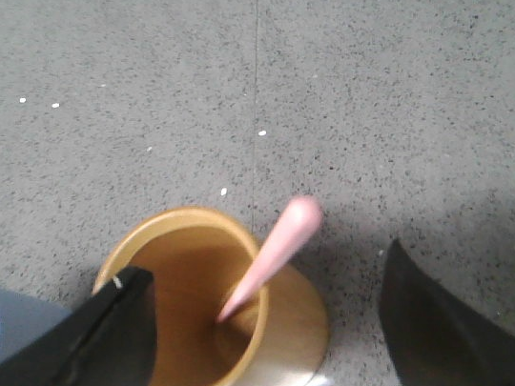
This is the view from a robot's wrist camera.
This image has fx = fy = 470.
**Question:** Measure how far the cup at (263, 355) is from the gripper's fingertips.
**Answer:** 7.8 centimetres

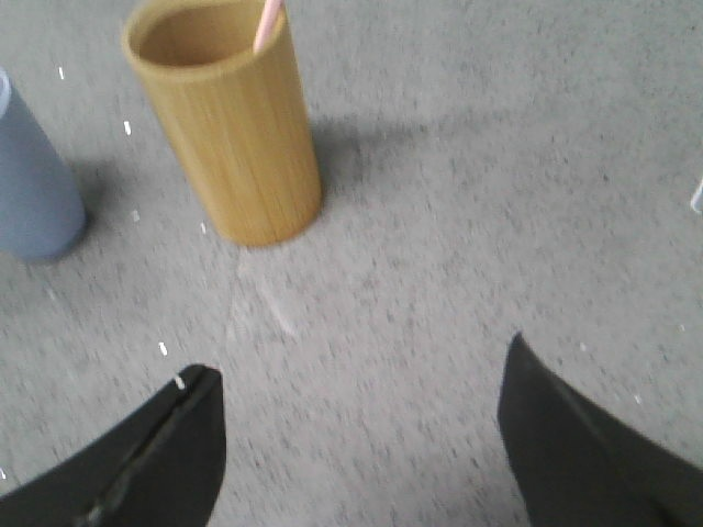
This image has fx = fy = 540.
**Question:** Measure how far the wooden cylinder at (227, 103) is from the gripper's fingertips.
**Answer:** 18.3 centimetres

